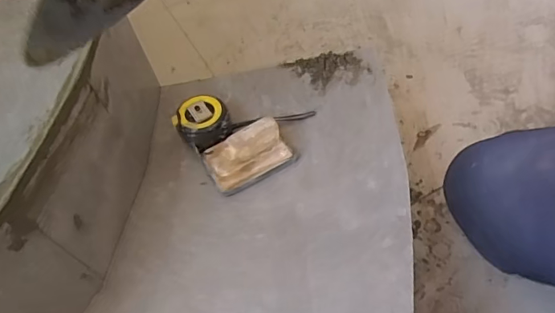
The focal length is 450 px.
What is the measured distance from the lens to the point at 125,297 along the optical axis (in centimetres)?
47.6

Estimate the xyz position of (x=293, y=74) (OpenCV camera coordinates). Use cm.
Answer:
(2.3, -12.0, 66.0)

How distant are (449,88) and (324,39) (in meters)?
0.29

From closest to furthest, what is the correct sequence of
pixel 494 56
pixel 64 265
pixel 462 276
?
pixel 64 265
pixel 462 276
pixel 494 56

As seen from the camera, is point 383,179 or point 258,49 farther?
point 258,49

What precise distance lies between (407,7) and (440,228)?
559 millimetres

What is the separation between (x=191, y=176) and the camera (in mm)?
570

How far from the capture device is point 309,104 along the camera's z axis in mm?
629

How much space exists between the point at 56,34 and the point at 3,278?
0.21 metres

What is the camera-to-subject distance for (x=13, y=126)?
41.0 centimetres

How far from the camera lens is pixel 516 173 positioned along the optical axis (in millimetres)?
539

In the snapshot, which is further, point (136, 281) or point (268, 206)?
point (268, 206)

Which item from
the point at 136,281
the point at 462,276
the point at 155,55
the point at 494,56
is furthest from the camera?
the point at 155,55

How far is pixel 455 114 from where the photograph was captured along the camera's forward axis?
2.730ft

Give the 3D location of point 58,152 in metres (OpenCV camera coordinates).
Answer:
(-0.203, -0.004, 0.418)

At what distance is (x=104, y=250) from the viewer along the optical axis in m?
0.49

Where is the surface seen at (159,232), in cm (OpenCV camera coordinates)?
(-13.6, 8.8, 52.0)

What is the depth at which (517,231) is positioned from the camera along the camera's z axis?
510 millimetres

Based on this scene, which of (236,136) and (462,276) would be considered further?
(462,276)

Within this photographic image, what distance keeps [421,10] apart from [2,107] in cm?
87.3

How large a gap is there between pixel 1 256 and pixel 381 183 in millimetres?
392

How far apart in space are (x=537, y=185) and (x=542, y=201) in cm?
2.1

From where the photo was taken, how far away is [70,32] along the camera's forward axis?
0.39m
